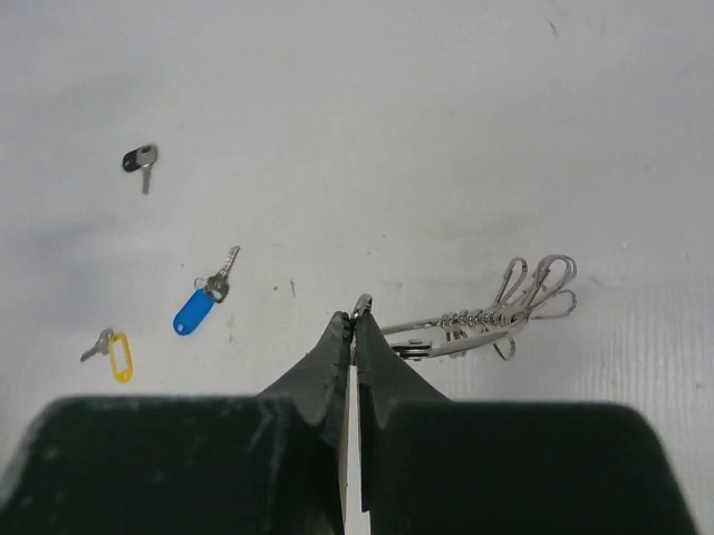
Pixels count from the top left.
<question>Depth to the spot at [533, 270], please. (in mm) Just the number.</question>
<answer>275</answer>
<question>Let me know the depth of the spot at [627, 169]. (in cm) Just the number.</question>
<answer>26</answer>
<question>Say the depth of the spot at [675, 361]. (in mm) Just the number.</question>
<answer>236</answer>
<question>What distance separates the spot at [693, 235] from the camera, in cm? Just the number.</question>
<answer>24</answer>
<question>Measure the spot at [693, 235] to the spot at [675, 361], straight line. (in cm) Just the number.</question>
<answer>7</answer>
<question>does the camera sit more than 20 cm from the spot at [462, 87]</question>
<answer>yep</answer>
